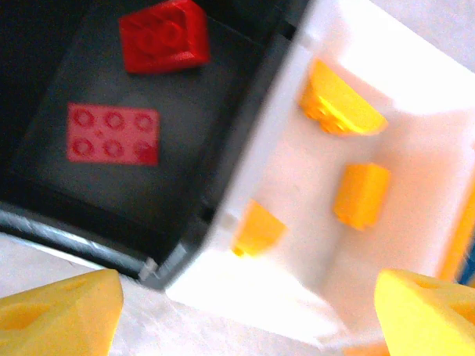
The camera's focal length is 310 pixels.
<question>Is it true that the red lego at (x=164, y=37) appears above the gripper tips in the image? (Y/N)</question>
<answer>Y.</answer>
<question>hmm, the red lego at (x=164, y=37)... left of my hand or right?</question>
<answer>The red lego at (x=164, y=37)? left.</answer>
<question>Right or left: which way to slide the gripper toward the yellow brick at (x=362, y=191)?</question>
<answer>Easy: right.</answer>
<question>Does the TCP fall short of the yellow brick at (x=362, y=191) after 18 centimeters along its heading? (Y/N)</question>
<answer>N</answer>
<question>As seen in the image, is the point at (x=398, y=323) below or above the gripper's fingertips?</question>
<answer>The point at (x=398, y=323) appears below the gripper's fingertips in the image.</answer>
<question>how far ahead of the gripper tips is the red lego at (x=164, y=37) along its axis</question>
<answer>4.9 inches.</answer>
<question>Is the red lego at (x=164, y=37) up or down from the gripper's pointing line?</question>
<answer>To aim directly at the red lego at (x=164, y=37), the end effector must shift, in its own frame, up.</answer>
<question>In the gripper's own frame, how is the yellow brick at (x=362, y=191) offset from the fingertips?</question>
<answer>It's 3.0 inches to the right, 1.2 inches down and 4.3 inches forward.</answer>
